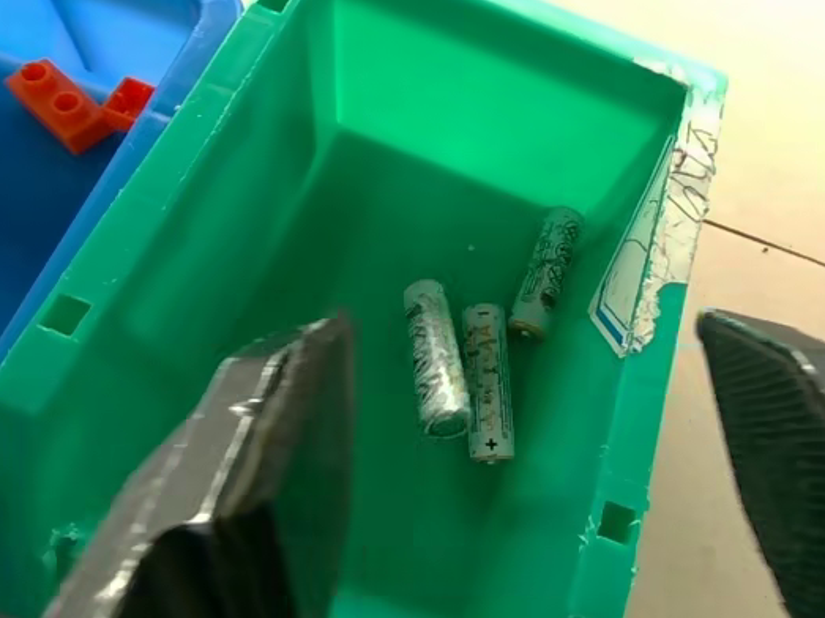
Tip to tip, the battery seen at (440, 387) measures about 5.1 cm.
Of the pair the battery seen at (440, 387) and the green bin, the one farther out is the green bin.
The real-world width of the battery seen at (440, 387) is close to 1.5 cm.
